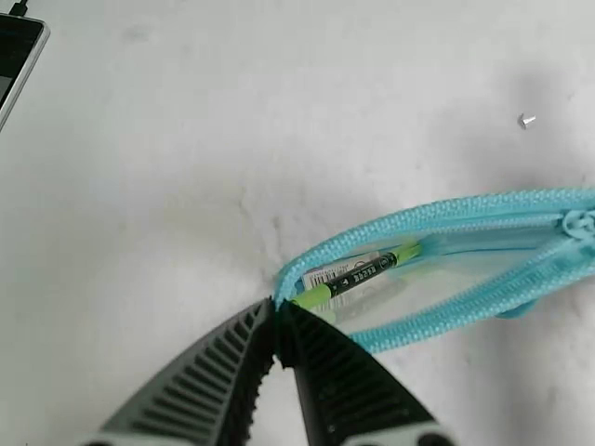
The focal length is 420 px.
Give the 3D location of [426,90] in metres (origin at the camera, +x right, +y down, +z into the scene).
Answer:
(0.103, -0.105, 0.335)

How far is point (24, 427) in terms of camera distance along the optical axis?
272mm

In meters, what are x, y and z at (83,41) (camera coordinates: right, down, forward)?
(-0.179, -0.152, 0.353)

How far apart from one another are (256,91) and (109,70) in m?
0.122

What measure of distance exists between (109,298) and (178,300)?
1.89 inches

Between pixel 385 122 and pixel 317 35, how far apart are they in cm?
9.5

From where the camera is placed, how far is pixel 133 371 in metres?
0.279

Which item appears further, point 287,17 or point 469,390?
point 287,17

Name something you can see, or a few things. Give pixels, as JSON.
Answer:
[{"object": "open pouch", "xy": [437, 216]}]

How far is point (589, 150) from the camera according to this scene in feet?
1.045

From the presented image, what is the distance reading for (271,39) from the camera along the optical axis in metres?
0.348

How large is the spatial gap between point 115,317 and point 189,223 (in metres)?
0.081

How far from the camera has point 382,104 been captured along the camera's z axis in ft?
1.088

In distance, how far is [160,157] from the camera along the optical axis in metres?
0.322

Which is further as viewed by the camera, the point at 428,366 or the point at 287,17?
the point at 287,17

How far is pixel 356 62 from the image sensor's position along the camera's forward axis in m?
0.341

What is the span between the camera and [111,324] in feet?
0.945
